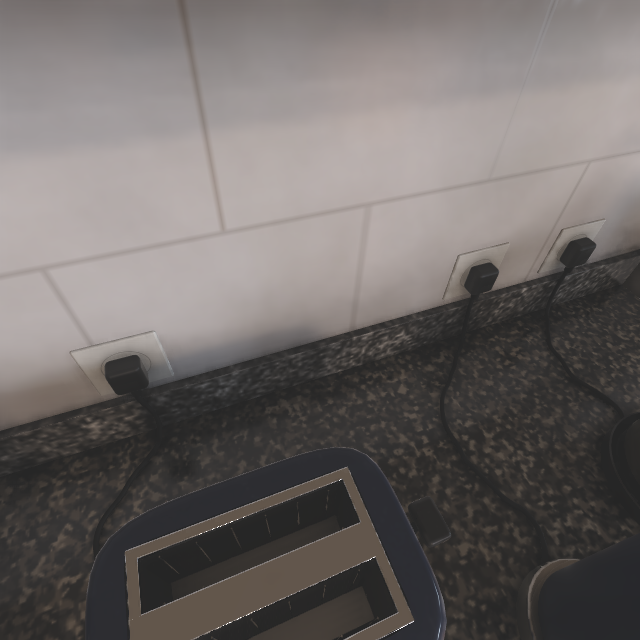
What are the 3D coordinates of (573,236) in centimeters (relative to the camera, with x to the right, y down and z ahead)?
(37.3, -12.3, 58.7)

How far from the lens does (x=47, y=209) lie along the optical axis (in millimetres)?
299

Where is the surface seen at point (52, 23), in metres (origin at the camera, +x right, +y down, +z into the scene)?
(-0.154, -0.171, 0.229)

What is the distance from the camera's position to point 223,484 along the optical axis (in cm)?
30.0

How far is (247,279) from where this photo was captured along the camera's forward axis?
1.378 feet

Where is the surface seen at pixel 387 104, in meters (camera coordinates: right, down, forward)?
(0.057, -0.183, 0.339)

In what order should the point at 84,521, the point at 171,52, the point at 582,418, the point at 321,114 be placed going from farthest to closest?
the point at 582,418
the point at 84,521
the point at 321,114
the point at 171,52

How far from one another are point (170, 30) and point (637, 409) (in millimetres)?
707

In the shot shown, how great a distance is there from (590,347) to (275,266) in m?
0.54

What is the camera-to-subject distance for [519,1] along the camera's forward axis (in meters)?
0.32

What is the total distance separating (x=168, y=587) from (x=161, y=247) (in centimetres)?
28.3

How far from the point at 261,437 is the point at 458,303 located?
1.131 ft

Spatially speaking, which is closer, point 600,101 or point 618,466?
point 600,101

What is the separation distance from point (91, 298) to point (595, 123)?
55.9cm

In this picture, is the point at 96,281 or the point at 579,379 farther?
the point at 579,379

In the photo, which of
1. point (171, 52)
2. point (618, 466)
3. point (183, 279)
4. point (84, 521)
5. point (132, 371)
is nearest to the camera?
point (171, 52)

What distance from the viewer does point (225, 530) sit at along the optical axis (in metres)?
0.29

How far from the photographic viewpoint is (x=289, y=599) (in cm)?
26.3

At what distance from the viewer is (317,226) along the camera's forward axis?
1.325 feet

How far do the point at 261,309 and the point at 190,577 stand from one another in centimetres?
26.2

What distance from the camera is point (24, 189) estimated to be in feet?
0.93

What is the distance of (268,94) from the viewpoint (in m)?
0.30

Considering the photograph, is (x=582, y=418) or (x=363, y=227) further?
(x=582, y=418)
